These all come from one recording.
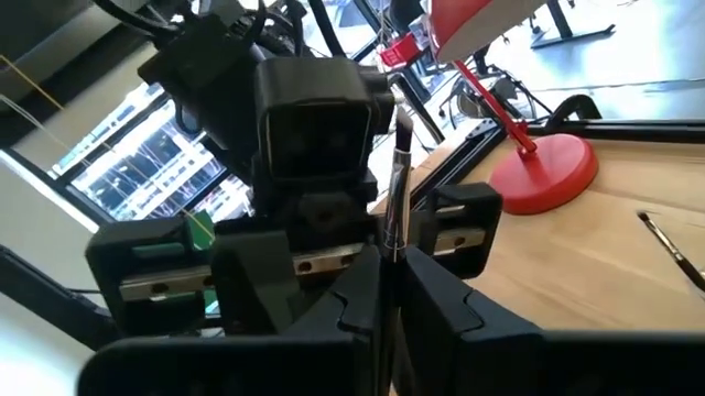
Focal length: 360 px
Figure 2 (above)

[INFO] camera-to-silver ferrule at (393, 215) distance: 9.8 centimetres.
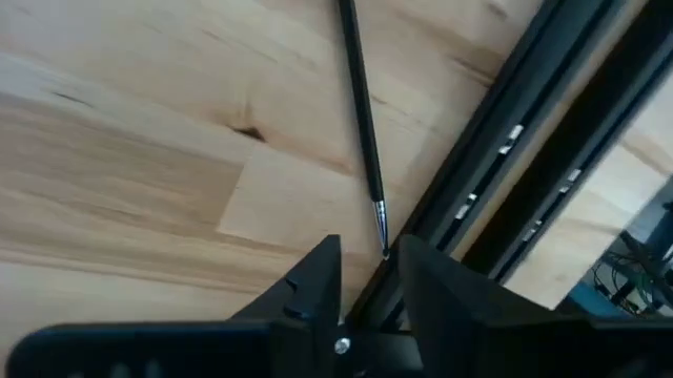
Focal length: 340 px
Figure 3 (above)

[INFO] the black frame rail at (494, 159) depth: 15.7 centimetres.
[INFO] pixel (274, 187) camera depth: 14.5 centimetres.
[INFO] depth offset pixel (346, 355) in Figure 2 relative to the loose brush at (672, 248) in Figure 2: -30.0 centimetres.
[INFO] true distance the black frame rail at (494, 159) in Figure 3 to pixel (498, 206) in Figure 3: 4.3 centimetres.
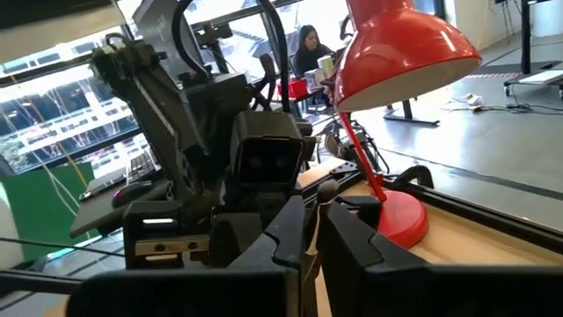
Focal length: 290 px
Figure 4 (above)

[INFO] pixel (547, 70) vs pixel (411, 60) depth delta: 257.0 centimetres.
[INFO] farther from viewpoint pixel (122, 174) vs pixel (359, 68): Pixel (122, 174).
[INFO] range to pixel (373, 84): 21.8 centimetres.
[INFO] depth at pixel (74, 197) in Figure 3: 12.0 centimetres.
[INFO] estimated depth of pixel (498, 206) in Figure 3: 18.9 centimetres.
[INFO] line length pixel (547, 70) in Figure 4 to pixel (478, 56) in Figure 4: 360.1 centimetres.
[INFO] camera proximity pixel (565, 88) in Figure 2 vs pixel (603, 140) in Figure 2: Pixel (603, 140) in Figure 2.
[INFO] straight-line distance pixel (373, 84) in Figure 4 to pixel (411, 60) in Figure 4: 3.1 centimetres.
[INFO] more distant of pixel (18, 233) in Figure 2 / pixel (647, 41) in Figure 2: Pixel (18, 233) in Figure 2.
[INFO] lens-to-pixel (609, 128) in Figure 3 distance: 16.8 centimetres.
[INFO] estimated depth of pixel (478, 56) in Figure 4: 21.5 centimetres.
